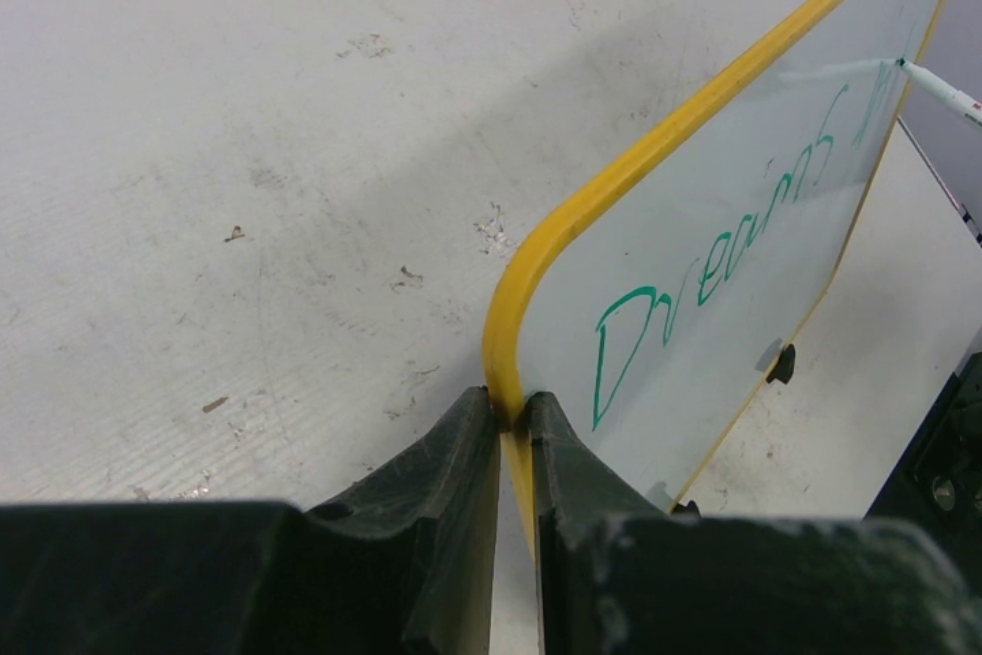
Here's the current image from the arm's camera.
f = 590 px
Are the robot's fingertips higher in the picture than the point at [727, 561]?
Yes.
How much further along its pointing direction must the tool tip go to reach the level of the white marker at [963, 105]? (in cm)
It's 19.8 centimetres.
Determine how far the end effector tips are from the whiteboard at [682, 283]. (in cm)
Approximately 7.7 centimetres.
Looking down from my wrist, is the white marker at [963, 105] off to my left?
No.
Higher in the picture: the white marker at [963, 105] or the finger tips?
In the picture, the white marker at [963, 105] appears higher than the finger tips.
